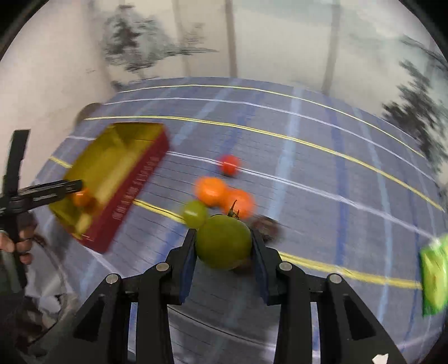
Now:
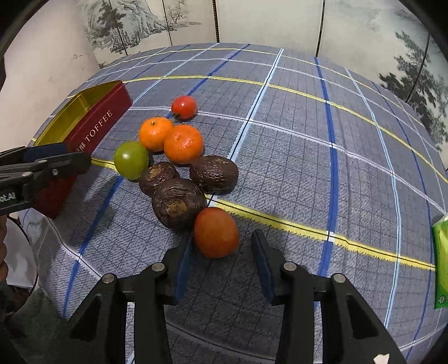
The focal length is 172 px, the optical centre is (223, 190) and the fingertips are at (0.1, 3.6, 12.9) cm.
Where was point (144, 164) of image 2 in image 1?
[204, 218]
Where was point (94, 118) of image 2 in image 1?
[141, 163]
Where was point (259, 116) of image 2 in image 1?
[290, 175]
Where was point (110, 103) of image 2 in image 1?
[153, 149]
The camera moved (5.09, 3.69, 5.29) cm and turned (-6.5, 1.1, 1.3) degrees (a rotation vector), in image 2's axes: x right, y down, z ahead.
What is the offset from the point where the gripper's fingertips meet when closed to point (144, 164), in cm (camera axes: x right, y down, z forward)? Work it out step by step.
In image 1: (204, 218)
Lens distortion: too large to triangulate
Depth by eye: about 14.7 cm
Right of the camera: about -7.3 cm
Down from the camera: about -2.4 cm
Offset = (right, down, depth) - fingertips = (-7.3, -2.4, 14.7) - (0.1, 3.6, 12.9) = (-7.4, -6.0, 1.8) cm
Is that point where the fingertips would close? no
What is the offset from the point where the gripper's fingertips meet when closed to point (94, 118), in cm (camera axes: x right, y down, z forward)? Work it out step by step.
In image 1: (141, 163)
Lens distortion: too large to triangulate
Depth by eye: about 17.5 cm
Right of the camera: about -18.0 cm
Down from the camera: about -10.1 cm
Offset = (right, down, depth) - fingertips = (-18.0, -10.1, 17.5) - (0.1, 3.6, 12.9) = (-18.1, -13.7, 4.6) cm
Is that point where the fingertips would close? no
